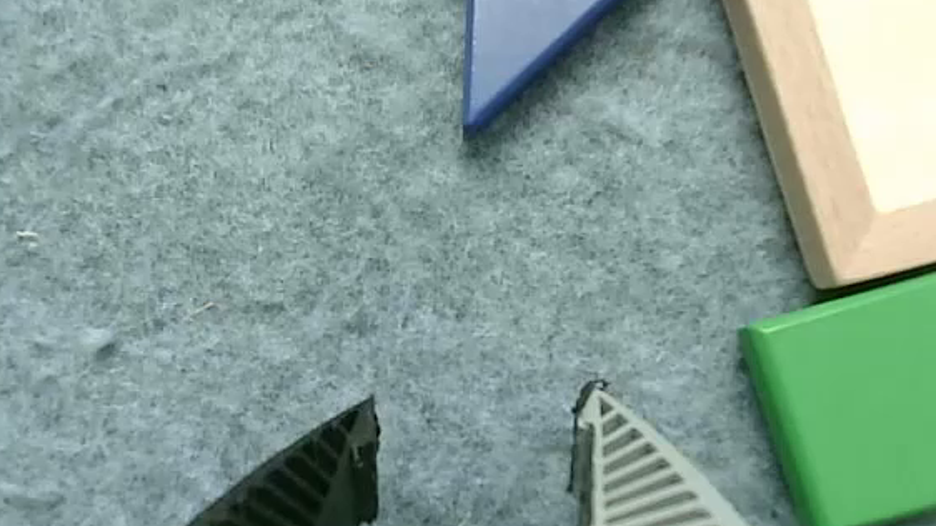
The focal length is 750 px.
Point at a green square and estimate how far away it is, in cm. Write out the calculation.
Pixel: (851, 370)
Edge pixels: (842, 298), (902, 516)
Apparent size = sqrt((902 - 842)**2 + (516 - 298)**2) = 226 px
Real size ~ 3.4 cm
Depth = focal length * real size / apparent size = 750 * 3.4 / 226 = 11.3 cm
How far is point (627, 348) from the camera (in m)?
0.129
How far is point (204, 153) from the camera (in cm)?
13.8
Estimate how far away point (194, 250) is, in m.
0.137
